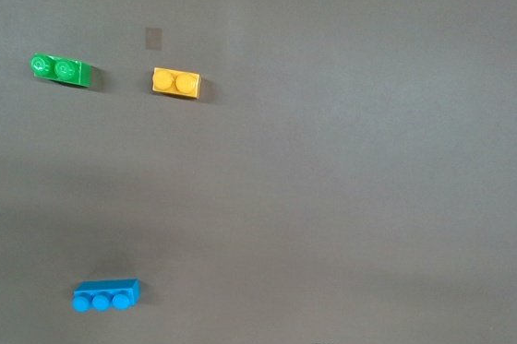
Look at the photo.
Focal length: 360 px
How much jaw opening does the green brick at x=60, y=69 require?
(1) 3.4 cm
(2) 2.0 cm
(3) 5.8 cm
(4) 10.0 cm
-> (1) 3.4 cm
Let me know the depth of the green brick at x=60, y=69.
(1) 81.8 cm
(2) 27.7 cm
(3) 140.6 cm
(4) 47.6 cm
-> (4) 47.6 cm
